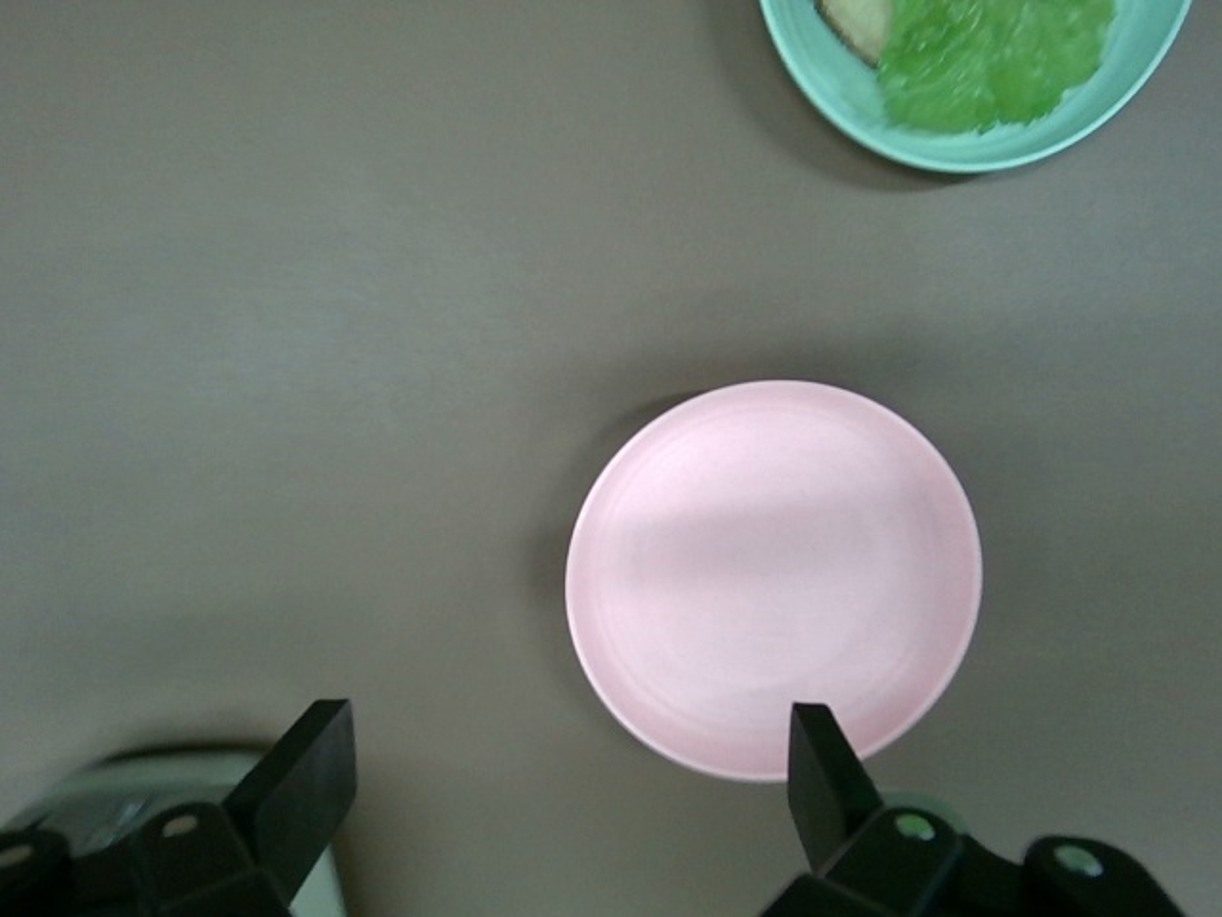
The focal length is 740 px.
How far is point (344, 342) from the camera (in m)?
0.355
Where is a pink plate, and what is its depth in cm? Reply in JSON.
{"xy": [774, 553], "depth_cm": 37.7}
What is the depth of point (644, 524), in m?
0.369
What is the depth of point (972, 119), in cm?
33.8
